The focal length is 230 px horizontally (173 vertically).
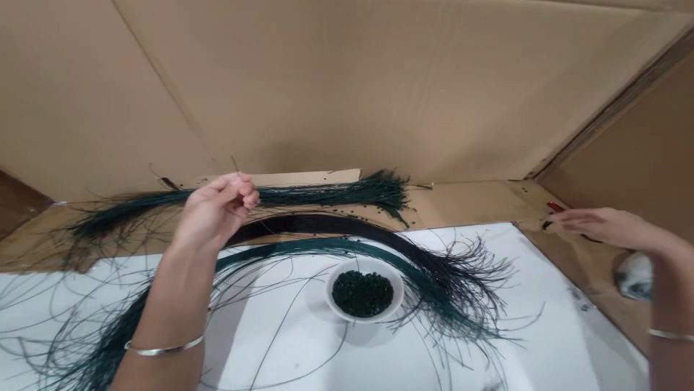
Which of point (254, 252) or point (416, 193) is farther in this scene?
point (416, 193)

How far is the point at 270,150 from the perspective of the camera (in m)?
0.46

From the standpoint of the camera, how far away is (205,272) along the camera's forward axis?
27.2 cm

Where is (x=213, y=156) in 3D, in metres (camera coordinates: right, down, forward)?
(-0.253, -0.099, 0.458)

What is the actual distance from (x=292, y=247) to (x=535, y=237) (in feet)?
1.71

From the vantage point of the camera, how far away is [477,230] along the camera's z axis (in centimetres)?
49.5

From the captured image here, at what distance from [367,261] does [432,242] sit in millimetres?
150

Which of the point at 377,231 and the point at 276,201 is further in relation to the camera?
the point at 276,201

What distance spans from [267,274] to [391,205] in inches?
11.86

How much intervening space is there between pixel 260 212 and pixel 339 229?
183mm

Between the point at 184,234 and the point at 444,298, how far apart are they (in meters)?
0.39

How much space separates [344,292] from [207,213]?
25.2cm

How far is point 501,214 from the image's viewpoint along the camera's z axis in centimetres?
52.9

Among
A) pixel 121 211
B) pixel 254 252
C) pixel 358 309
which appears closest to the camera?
pixel 358 309

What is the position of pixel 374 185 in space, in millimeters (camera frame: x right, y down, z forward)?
(65, -31, 528)

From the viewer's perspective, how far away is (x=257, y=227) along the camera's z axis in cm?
48.7

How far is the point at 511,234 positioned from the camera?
490mm

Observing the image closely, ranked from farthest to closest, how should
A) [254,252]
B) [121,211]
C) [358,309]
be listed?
[121,211], [254,252], [358,309]

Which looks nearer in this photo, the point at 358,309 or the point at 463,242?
the point at 358,309

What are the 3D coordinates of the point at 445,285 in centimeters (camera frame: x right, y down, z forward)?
(17.0, 20.7, 39.2)

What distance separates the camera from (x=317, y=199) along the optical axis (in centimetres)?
53.7

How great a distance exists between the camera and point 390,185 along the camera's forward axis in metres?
0.53

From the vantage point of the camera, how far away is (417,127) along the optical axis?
43.7cm
